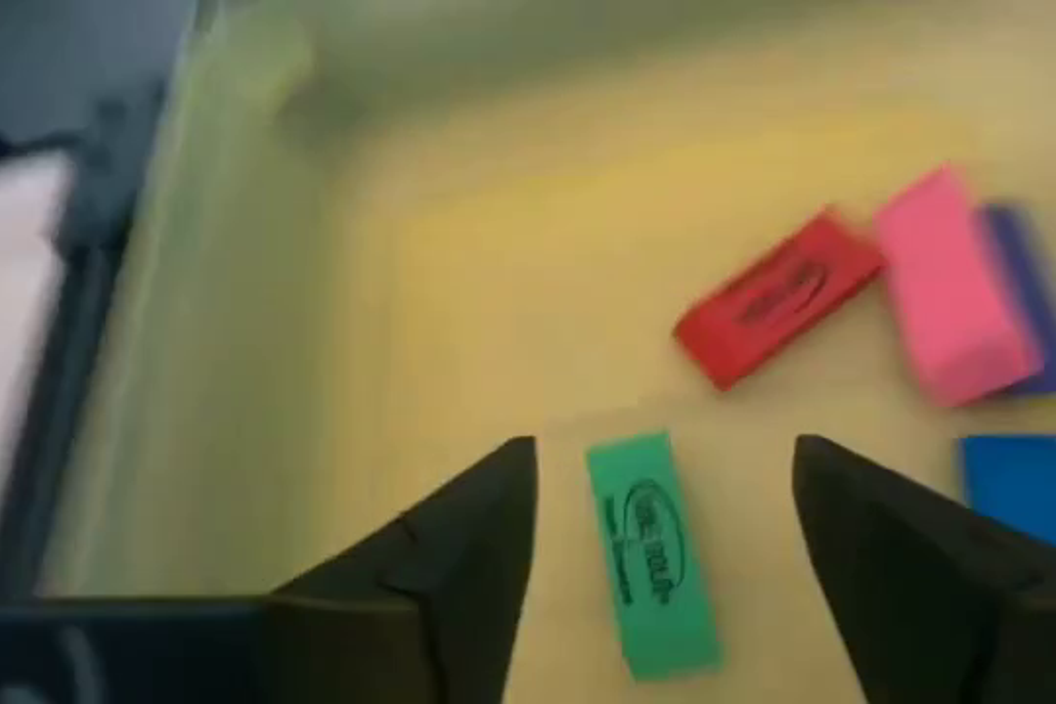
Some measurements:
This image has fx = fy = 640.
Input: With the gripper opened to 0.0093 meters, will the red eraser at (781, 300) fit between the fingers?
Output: No.
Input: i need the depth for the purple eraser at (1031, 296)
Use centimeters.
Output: I'd say 13.7 centimeters.
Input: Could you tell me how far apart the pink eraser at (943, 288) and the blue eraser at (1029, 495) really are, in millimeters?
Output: Approximately 46 millimeters.
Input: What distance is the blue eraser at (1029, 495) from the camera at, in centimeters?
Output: I'd estimate 12.4 centimeters.
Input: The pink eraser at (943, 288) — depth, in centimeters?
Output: The pink eraser at (943, 288) sits about 13.7 centimeters away.
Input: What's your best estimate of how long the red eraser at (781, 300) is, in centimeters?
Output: I'd guess 5.0 centimeters.
